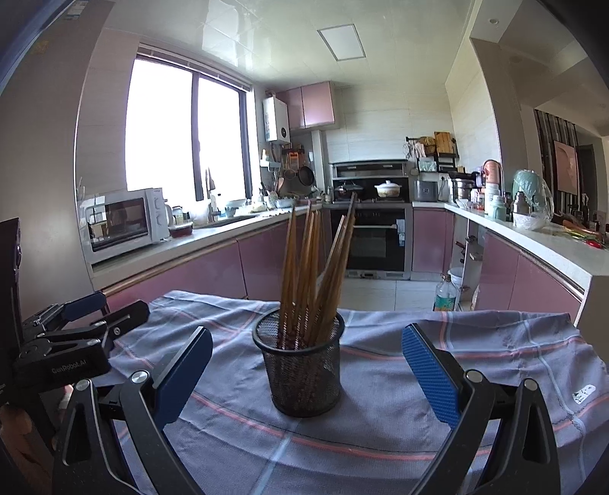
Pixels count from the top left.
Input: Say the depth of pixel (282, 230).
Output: Around 1.63 meters
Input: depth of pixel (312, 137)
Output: Around 2.64 meters
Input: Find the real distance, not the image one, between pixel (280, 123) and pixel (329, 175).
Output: Around 0.89 meters
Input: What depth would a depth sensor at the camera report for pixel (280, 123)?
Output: Around 2.31 meters
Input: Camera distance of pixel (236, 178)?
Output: Around 2.22 meters
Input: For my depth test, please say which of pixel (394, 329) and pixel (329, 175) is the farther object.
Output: Pixel (329, 175)
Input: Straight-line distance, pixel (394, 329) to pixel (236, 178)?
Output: Around 2.29 meters
